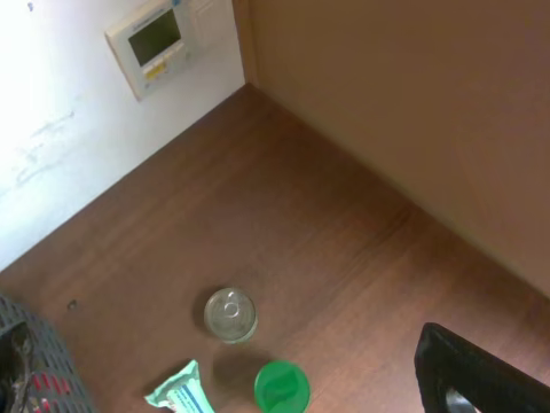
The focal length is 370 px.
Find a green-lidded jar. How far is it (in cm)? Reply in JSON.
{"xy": [281, 383], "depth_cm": 43.6}
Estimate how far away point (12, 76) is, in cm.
45.5
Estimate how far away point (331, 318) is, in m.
0.540
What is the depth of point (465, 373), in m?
0.075
